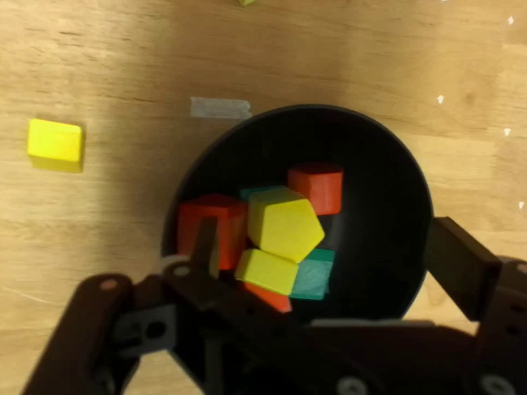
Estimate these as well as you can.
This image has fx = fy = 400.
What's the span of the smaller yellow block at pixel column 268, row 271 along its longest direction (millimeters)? 33 millimeters
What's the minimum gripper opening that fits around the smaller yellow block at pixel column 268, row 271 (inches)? 0.7 inches
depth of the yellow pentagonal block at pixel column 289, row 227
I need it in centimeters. 22.4 centimeters
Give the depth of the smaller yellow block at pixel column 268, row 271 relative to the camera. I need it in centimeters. 22.1 centimeters
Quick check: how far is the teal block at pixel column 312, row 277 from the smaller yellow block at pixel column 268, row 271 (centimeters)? 3.8 centimeters
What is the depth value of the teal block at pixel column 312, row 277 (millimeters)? 246 millimeters
